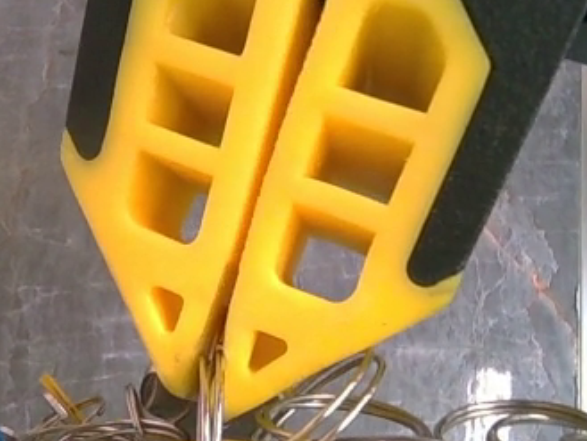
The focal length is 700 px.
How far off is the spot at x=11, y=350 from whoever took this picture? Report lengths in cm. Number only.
23.3
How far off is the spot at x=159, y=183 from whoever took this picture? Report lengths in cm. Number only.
9.8
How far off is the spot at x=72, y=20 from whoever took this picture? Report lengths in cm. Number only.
31.7
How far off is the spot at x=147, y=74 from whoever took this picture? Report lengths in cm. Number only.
8.7
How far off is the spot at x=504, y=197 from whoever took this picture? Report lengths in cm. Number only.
30.2
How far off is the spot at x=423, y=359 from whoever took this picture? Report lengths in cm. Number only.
25.8
